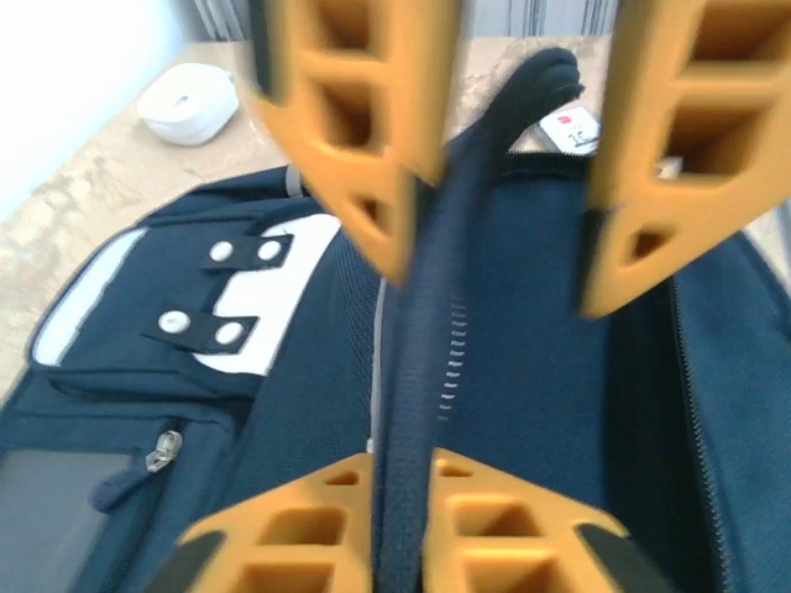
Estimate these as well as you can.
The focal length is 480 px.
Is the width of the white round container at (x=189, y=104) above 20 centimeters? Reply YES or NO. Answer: NO.
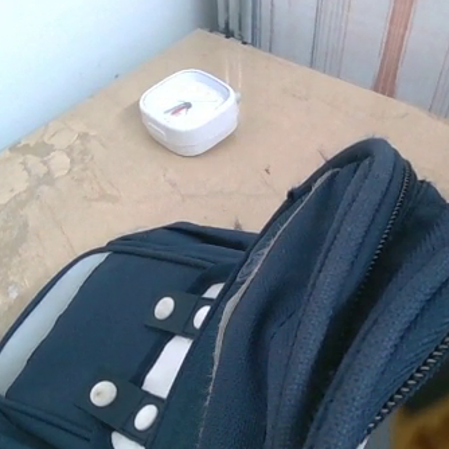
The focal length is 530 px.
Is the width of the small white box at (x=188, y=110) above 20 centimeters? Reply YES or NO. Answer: NO.
